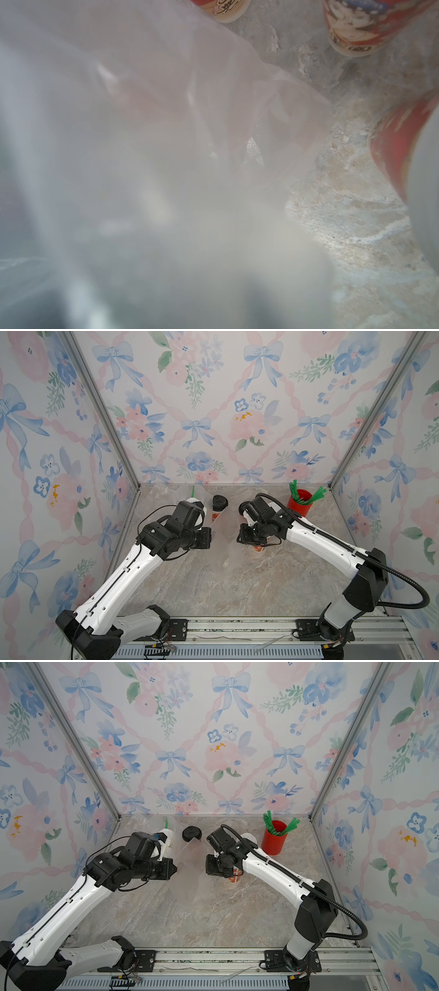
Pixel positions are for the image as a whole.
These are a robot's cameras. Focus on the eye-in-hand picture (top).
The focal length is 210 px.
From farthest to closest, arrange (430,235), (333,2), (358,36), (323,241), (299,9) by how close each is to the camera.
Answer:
(323,241), (299,9), (358,36), (333,2), (430,235)

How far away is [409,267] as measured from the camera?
201mm

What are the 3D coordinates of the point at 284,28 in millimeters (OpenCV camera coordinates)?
(69, -136, 222)

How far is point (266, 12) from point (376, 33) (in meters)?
0.134

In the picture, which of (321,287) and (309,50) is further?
(321,287)

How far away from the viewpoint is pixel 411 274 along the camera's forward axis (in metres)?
0.202

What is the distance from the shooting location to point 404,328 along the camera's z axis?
211 mm

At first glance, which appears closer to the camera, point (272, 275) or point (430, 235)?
point (430, 235)

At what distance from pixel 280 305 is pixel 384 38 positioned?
27.6 centimetres

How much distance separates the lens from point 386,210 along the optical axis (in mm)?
204

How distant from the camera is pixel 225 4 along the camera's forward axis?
0.688 ft

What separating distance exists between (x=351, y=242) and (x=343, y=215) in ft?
0.094

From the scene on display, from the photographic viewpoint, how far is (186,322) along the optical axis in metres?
0.222

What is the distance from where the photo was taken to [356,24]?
0.121 m

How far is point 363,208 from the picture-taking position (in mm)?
212

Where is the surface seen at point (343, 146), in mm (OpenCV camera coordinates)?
(130, -17, 213)

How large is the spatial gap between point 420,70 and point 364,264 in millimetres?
184
